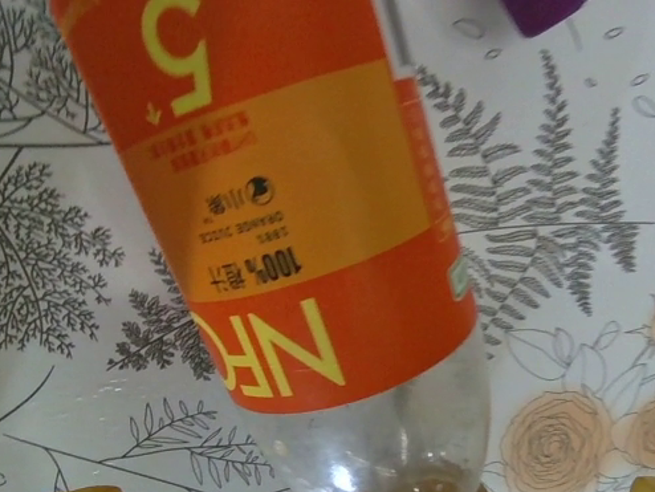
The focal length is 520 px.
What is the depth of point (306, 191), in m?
0.079
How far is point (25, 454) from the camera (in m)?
0.137
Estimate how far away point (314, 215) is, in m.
0.081
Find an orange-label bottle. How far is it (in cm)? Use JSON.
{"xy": [267, 122], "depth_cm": 7.5}
